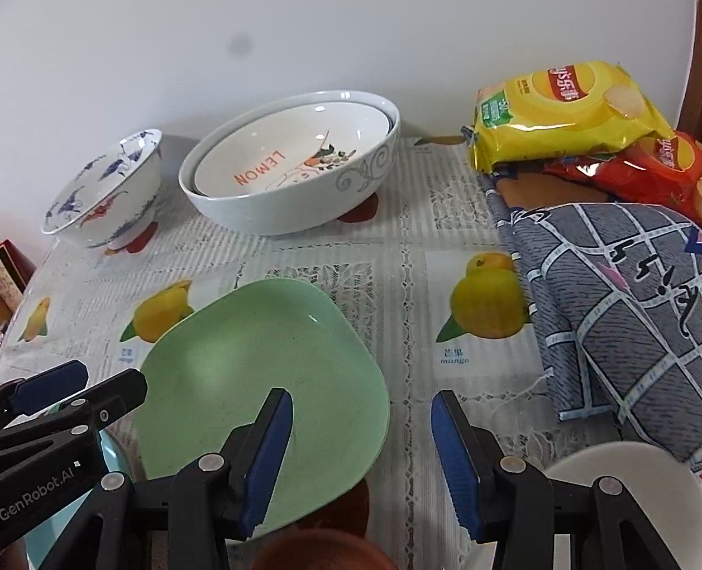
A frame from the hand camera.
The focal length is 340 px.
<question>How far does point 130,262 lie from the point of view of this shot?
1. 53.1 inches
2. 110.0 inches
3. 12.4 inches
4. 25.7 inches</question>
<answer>3</answer>
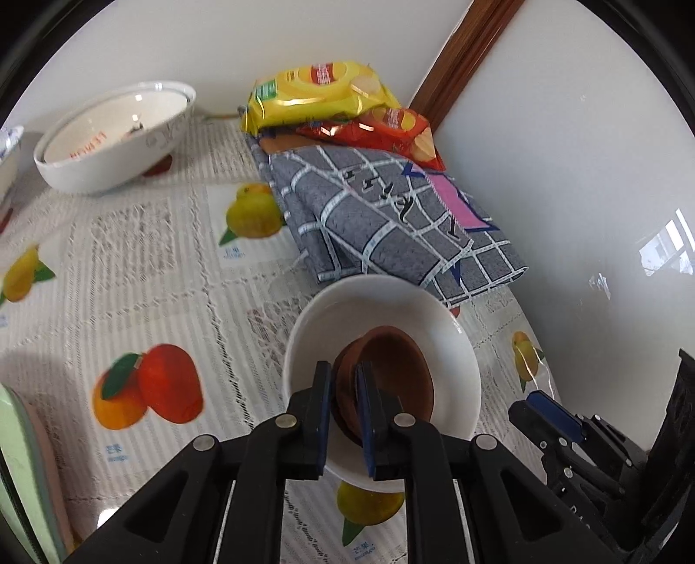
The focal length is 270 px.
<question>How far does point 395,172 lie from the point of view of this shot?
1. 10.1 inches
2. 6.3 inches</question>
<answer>1</answer>
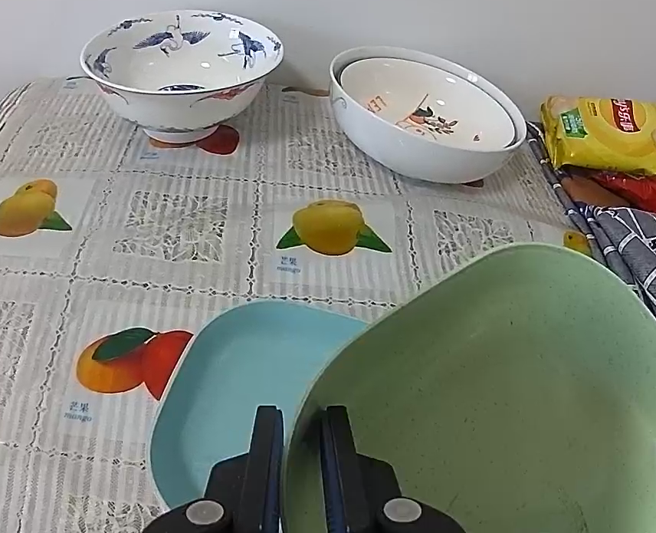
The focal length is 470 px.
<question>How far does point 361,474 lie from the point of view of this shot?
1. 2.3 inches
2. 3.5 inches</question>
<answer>2</answer>
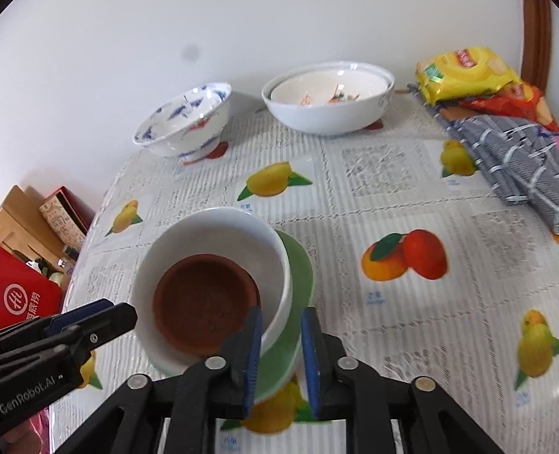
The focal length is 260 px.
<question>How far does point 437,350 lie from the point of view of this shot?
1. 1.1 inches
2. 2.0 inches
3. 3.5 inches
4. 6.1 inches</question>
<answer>4</answer>
